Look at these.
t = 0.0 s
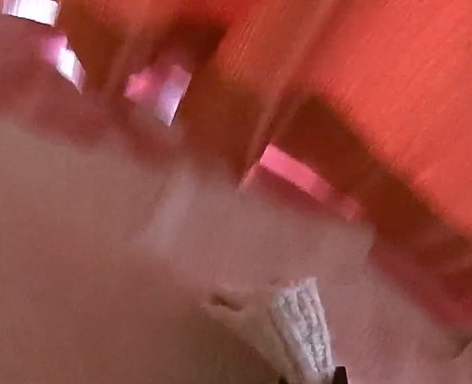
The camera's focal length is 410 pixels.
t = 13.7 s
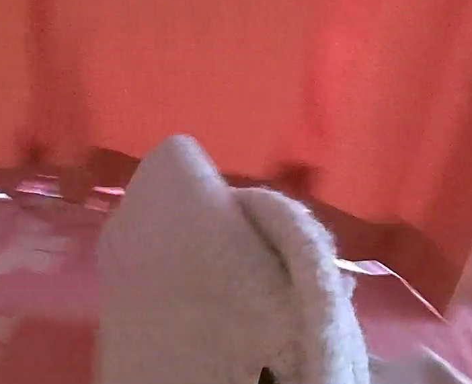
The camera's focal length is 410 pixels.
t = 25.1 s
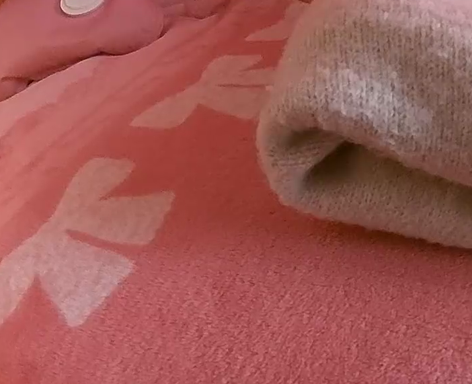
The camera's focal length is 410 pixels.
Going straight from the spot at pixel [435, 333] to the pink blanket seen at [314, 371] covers 1.6 inches.
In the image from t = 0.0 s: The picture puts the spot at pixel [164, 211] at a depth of 8.6 inches.
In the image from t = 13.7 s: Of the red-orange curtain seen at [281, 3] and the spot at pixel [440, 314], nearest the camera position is the red-orange curtain seen at [281, 3].
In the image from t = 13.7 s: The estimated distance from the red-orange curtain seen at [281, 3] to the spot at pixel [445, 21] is 6.4 inches.
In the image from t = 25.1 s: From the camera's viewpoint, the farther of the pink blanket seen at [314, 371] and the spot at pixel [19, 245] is the spot at pixel [19, 245].
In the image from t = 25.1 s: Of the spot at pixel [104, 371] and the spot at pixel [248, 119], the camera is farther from the spot at pixel [248, 119].
